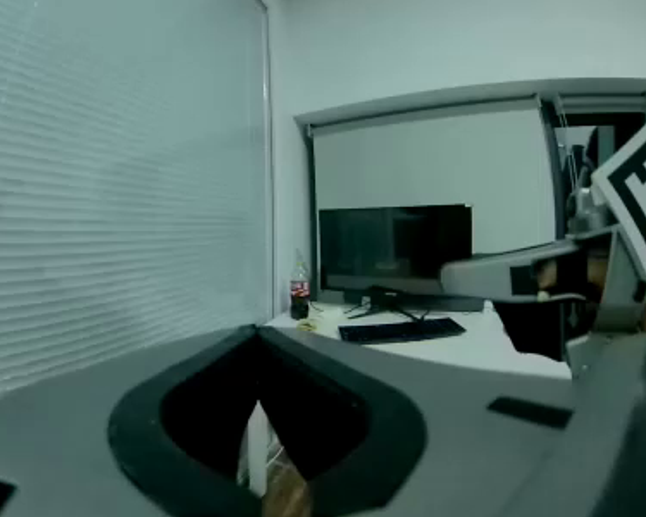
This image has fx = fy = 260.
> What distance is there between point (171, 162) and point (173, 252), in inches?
roughly 10.0 in
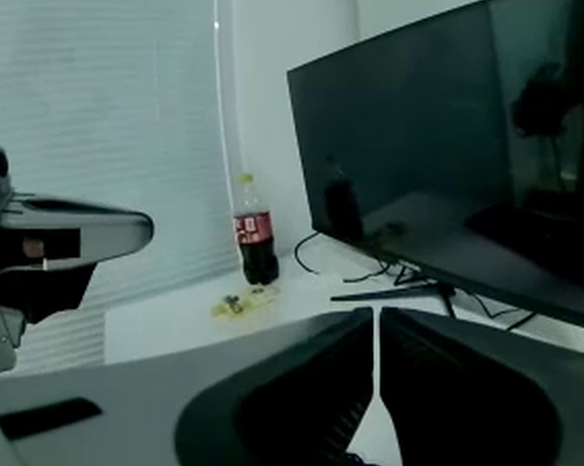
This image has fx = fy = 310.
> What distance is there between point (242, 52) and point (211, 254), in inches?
roughly 21.2 in
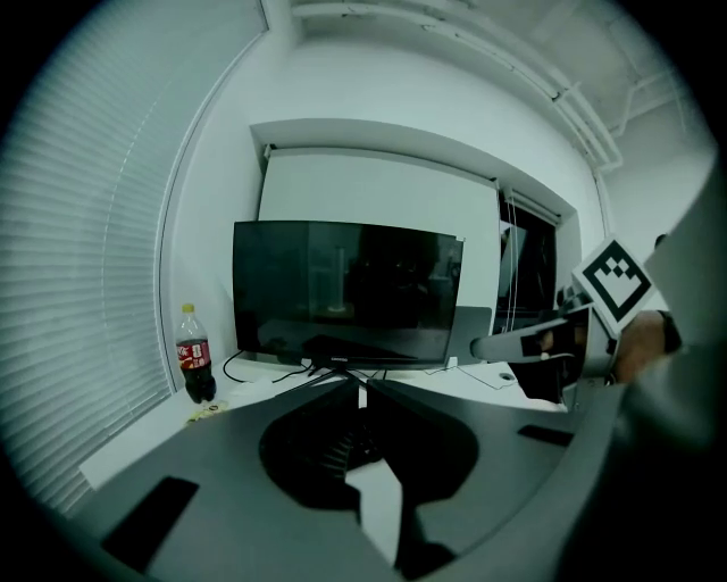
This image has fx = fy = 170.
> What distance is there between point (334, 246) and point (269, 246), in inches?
roughly 6.7 in
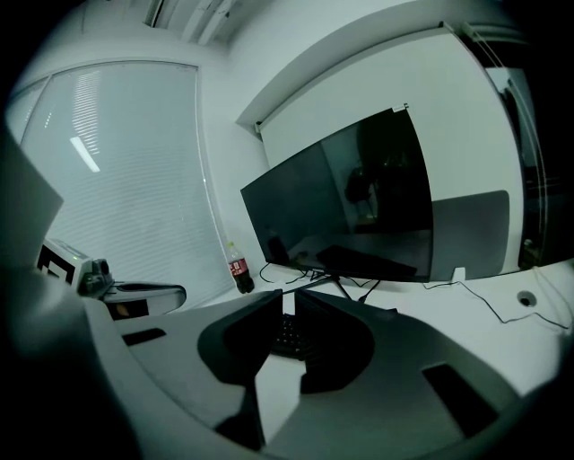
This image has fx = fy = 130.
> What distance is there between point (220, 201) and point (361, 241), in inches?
roughly 27.7 in
